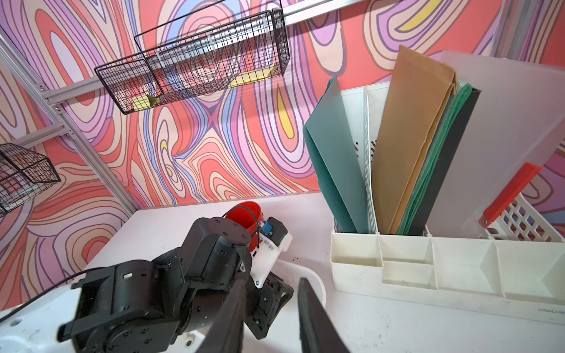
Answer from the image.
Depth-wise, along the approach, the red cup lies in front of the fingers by 14.2 in.
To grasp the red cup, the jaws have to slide left.
